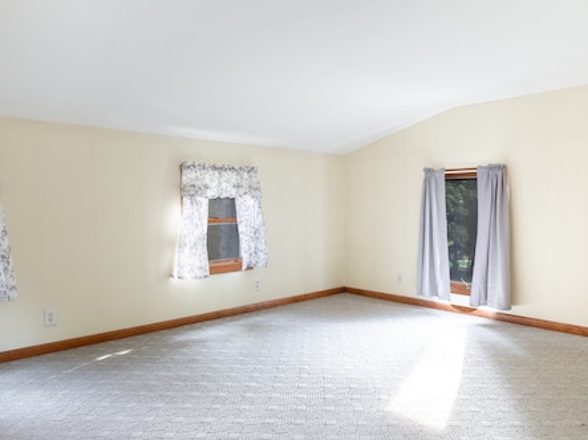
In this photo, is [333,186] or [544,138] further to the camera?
[333,186]

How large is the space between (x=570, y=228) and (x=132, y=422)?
4076 mm

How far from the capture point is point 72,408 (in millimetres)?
3012

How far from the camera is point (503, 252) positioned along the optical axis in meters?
4.66

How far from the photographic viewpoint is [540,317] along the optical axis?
15.0 ft

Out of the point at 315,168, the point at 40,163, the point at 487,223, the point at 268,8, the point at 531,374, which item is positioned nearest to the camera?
the point at 268,8

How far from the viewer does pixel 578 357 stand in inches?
145

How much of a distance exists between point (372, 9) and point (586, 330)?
363cm

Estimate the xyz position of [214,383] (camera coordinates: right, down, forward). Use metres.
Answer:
(-0.55, 1.15, 3.37)

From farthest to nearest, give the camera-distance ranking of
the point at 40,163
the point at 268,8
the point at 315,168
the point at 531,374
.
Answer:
the point at 315,168
the point at 40,163
the point at 531,374
the point at 268,8

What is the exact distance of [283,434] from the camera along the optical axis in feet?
8.59

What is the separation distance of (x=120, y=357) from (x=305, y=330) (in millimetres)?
1694

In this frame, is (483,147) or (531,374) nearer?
(531,374)

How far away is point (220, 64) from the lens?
130 inches

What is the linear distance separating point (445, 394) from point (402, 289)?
2802 millimetres

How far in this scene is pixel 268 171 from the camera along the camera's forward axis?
565 centimetres

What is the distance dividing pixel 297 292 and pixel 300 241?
0.65 meters

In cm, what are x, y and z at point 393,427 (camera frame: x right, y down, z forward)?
(57, 118, 265)

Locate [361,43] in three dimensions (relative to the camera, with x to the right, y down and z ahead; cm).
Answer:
(47, -121, 311)

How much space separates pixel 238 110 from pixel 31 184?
70.4 inches

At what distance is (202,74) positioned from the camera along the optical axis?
3.43 meters

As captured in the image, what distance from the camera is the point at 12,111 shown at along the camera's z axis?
3.76 m

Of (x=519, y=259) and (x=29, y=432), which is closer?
(x=29, y=432)
